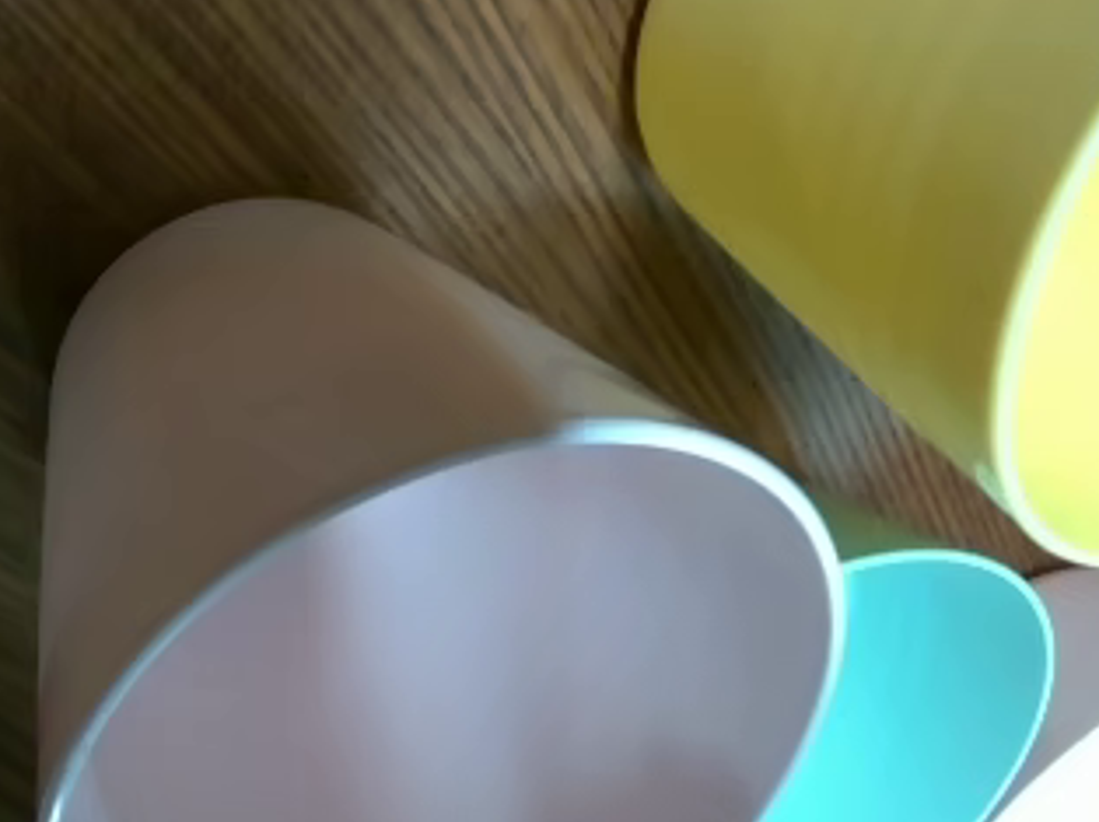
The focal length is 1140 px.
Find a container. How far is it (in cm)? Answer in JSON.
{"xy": [442, 596], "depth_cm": 15.9}
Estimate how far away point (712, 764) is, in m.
0.124
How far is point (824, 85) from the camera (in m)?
0.118
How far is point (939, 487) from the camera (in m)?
0.241
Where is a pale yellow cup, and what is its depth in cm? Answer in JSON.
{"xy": [1097, 127], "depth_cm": 8.6}
